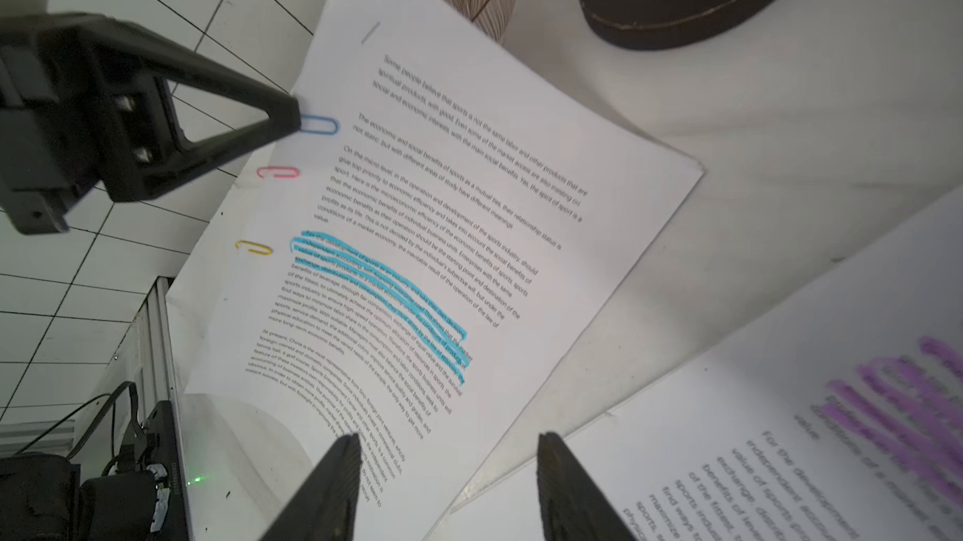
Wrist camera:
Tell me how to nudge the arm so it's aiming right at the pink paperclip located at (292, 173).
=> Left: 9.2cm and up: 3.3cm
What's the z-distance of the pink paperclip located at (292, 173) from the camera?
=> Around 21.1cm
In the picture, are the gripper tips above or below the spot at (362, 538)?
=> Above
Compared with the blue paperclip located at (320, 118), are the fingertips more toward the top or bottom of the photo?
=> Bottom
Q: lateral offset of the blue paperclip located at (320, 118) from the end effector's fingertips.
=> Left: 7.1cm
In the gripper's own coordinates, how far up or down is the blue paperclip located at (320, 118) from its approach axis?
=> Up: 6.2cm
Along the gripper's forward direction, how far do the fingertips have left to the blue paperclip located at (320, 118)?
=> Around 14.4cm
